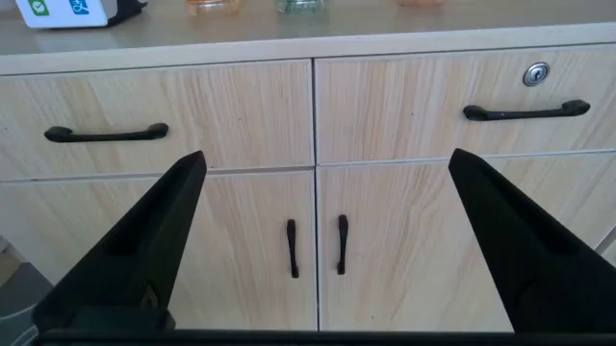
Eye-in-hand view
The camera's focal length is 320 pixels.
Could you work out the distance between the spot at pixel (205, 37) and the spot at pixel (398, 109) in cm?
roughly 21.3 cm

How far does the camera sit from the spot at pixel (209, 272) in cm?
Approximately 55.6 cm.

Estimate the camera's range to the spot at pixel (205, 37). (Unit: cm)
The depth is 30.8 cm.

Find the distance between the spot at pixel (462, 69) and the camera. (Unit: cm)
Roughly 32.3 cm.

